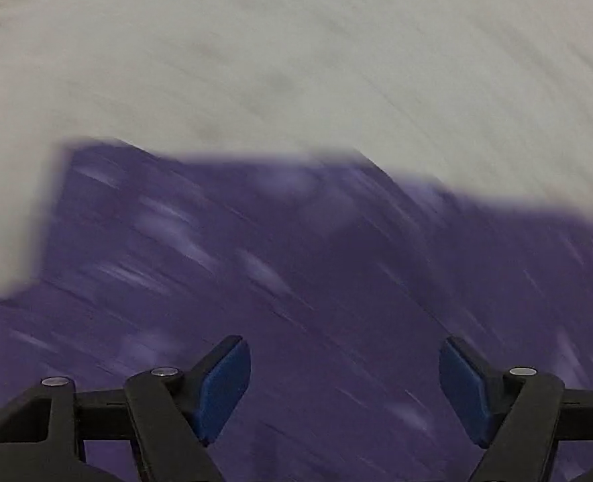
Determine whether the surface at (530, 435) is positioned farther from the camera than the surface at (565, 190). No.
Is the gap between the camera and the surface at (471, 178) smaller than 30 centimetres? No.
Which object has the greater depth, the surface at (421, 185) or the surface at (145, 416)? The surface at (421, 185).
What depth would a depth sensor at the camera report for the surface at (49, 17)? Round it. 33 centimetres.
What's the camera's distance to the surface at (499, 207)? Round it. 34 centimetres.
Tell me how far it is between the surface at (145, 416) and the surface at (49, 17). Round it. 37 centimetres.
